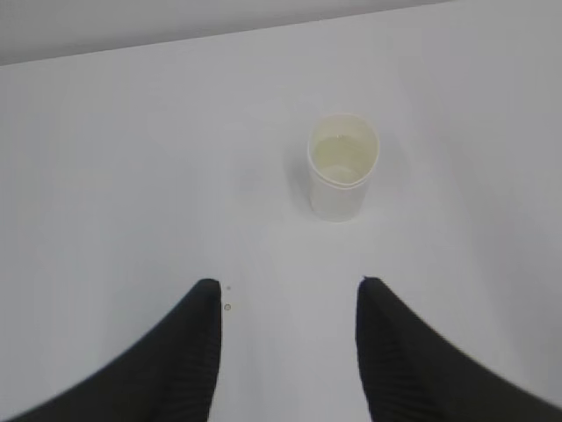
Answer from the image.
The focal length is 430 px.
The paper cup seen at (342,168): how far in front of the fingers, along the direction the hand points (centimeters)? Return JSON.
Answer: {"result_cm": 31.7}
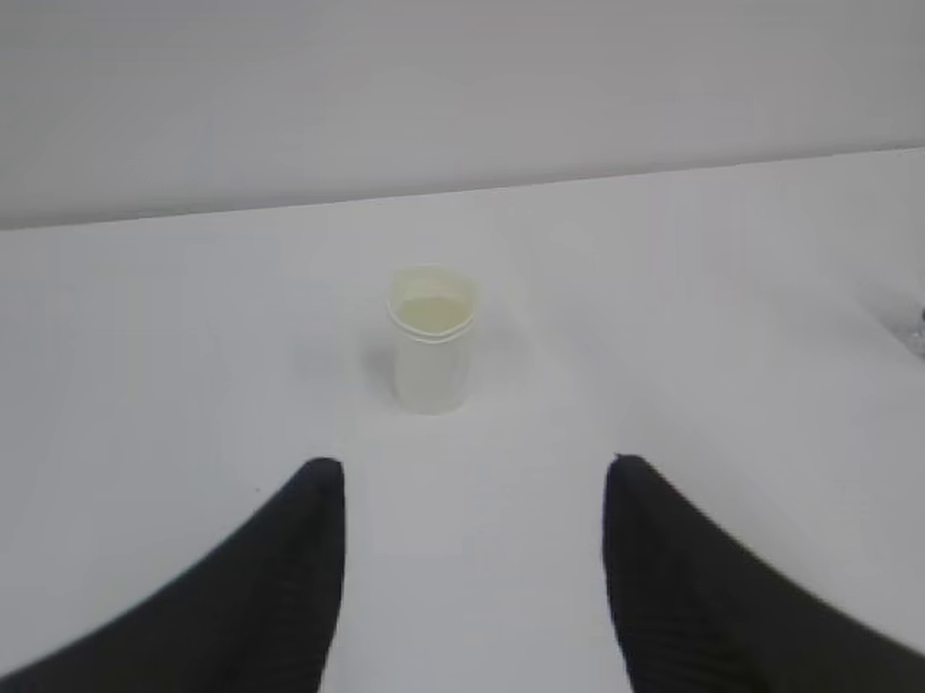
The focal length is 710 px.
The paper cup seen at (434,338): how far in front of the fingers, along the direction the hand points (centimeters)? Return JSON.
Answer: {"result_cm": 32.5}
